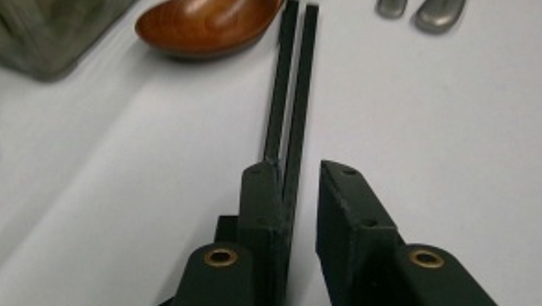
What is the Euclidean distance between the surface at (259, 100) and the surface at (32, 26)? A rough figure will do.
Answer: 3 inches
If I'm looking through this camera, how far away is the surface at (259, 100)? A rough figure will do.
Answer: 6 inches
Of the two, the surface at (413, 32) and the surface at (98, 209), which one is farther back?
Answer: the surface at (413, 32)
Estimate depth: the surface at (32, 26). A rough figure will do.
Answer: 6 inches
